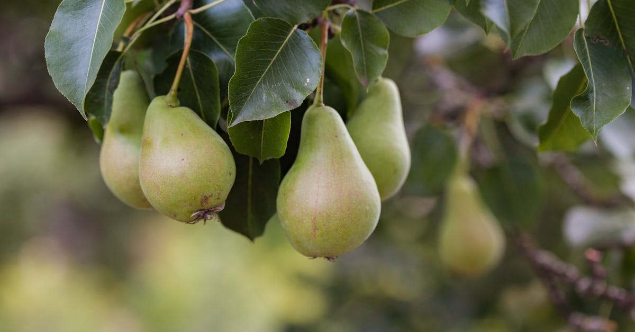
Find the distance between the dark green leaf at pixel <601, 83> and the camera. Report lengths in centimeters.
Depth: 49.9 cm.
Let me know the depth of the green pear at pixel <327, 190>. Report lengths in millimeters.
Depth: 497 mm.
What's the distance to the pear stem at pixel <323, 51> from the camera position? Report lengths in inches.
Its depth is about 20.9 in.
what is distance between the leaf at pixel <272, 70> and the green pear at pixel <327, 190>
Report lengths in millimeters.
That's roughly 75 mm.
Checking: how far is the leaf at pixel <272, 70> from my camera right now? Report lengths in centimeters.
Around 49.7 cm.
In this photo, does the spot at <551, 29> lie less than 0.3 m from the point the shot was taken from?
no
